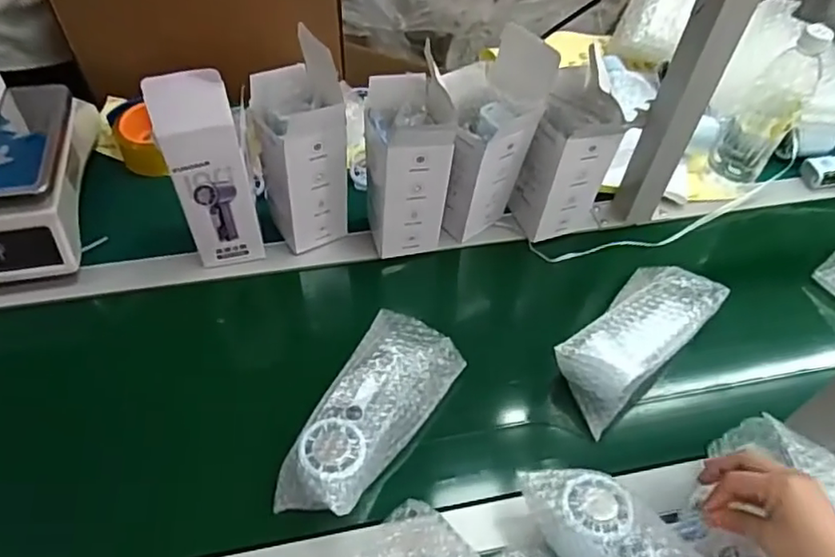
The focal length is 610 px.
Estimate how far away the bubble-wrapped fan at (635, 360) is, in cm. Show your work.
Edges: (726, 286), (587, 426)
Physical span ≈ 20.5 cm
Span in pixels = sqrt((726 - 587)^2 + (426 - 286)^2) = 197 px
Distance = focal length * physical span / span in pixels = 610 * 20.5 / 197 = 63.5 cm
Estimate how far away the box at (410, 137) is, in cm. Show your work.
Edges: (427, 41), (434, 248)
Physical span ≈ 23.1 cm
Span in pixels = sqrt((434 - 427)^2 + (248 - 41)^2) = 207 px
Distance = focal length * physical span / span in pixels = 610 * 23.1 / 207 = 68.1 cm
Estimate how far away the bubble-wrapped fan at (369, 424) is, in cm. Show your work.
Edges: (411, 316), (280, 512)
Physical span ≈ 21.8 cm
Span in pixels = sqrt((411 - 280)^2 + (512 - 316)^2) = 236 px
Distance = focal length * physical span / span in pixels = 610 * 21.8 / 236 = 56.3 cm
